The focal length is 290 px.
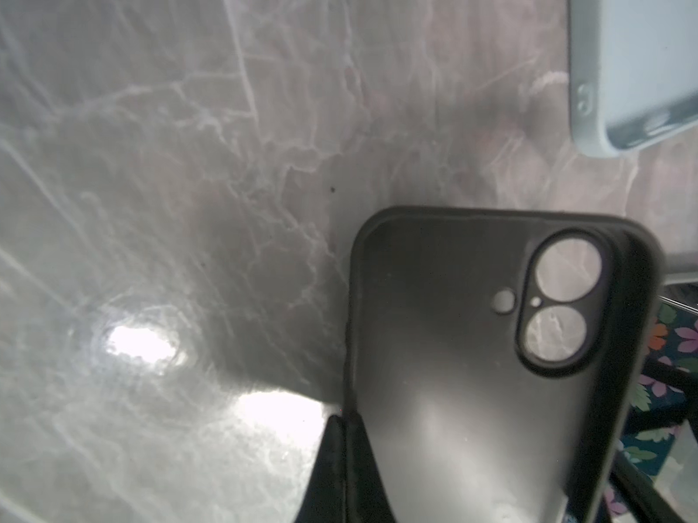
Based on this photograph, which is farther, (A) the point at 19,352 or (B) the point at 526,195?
(B) the point at 526,195

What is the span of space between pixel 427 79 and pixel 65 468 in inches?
5.68

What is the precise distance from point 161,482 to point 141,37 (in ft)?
0.38

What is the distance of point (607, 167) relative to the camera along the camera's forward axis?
0.10 metres

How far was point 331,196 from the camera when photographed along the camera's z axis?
0.264ft

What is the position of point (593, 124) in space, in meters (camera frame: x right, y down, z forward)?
(0.079, -0.041, 0.095)

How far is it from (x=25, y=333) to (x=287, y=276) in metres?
0.06

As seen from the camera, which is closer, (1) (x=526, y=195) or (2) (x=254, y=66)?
(2) (x=254, y=66)

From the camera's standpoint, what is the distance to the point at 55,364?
74mm

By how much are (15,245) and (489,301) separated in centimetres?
13.1

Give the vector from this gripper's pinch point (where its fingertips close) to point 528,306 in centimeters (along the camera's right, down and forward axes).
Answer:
(6.6, -3.7, 1.1)

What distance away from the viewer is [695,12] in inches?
3.67

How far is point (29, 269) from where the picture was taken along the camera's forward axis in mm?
67

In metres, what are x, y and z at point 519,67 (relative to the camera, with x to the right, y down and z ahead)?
(0.049, -0.052, 0.084)

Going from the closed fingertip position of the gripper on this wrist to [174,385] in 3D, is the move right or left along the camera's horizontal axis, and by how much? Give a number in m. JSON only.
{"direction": "left", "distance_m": 0.049}

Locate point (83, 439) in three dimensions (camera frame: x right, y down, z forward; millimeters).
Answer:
(-75, 47, 82)

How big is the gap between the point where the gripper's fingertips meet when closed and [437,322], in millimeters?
46

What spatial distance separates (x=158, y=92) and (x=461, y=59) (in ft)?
0.25

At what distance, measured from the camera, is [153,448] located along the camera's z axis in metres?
0.09

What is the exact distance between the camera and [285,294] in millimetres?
85

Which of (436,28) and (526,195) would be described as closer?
(436,28)

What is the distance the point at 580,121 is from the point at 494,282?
5.5 centimetres

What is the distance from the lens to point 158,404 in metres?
0.09

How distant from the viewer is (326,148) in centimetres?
7.7

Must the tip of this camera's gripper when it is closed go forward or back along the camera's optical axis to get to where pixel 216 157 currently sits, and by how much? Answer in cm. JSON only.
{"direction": "back", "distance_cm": 2.2}
